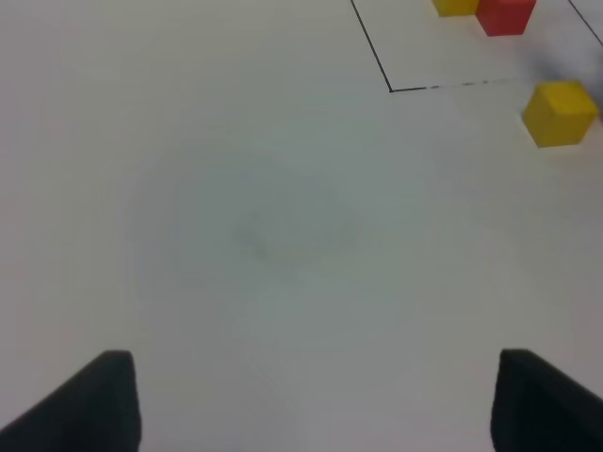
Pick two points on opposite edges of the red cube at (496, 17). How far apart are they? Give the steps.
Real size ≈ 5.2 cm
Opposite edges: (477, 17), (529, 17)
Size in pixels = 529 − 477 = 52 px
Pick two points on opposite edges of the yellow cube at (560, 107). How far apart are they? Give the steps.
Real size ≈ 5.4 cm
Opposite edges: (558, 82), (563, 145)
Size in pixels = √((563 − 558)² + (145 − 82)²) = 63 px
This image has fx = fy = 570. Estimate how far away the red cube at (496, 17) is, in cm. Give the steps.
Depth = focal length × real size ÷ size in pixels = 570 × 5.2 ÷ 52 = 57.0 cm
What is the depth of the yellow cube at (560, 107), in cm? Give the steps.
Depth = focal length × real size ÷ size in pixels = 570 × 5.4 ÷ 63 = 48.9 cm
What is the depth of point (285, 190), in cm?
46.6
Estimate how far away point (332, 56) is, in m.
0.574
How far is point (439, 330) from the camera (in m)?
0.395
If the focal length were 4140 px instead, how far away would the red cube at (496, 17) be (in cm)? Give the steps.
Depth = focal length × real size ÷ size in pixels = 4140 × 5.2 ÷ 52 = 414.0 cm
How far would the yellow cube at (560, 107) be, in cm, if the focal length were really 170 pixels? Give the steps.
Depth = focal length × real size ÷ size in pixels = 170 × 5.4 ÷ 63 = 14.6 cm
